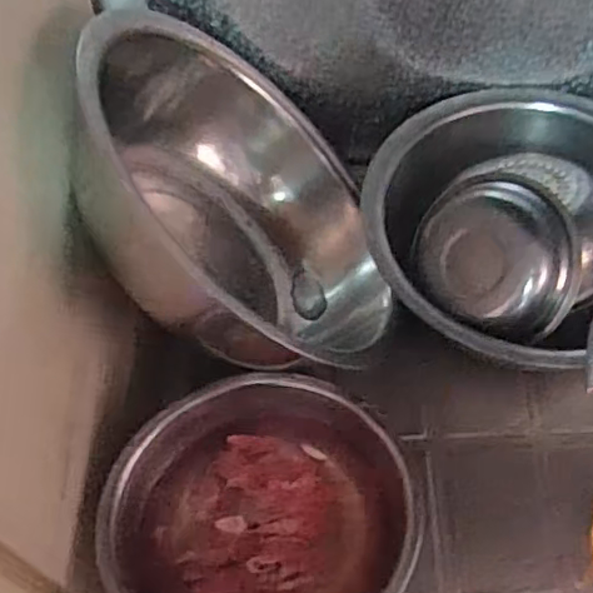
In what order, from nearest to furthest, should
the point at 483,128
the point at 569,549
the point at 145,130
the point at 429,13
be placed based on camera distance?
1. the point at 569,549
2. the point at 145,130
3. the point at 429,13
4. the point at 483,128

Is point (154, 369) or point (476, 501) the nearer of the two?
point (476, 501)

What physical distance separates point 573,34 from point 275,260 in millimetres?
380

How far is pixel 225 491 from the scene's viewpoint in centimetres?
60.9

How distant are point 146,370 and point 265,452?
0.519 feet

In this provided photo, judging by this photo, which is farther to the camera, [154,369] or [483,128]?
[483,128]

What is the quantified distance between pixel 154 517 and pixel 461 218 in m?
0.365

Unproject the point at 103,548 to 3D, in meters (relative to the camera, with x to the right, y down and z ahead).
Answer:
(-0.142, 0.189, 0.537)

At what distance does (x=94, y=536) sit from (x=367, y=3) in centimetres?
53.0

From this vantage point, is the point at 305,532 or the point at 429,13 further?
the point at 429,13

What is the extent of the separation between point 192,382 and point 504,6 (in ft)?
1.541

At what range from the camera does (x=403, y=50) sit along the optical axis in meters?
0.749

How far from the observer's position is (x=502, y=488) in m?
0.605

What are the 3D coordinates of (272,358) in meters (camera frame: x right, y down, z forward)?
(-0.020, 0.056, 0.633)

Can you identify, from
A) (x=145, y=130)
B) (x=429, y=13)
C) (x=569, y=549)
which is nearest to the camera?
(x=569, y=549)

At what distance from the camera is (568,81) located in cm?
76.4

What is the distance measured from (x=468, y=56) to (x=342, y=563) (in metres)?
0.521

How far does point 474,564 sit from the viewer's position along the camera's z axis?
57.2 cm

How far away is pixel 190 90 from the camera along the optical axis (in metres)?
0.635

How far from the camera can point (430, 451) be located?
62.7cm

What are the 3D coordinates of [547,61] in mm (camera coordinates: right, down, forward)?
(263, -243, 747)

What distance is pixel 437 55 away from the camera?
752 mm

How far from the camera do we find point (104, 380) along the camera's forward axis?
2.031ft
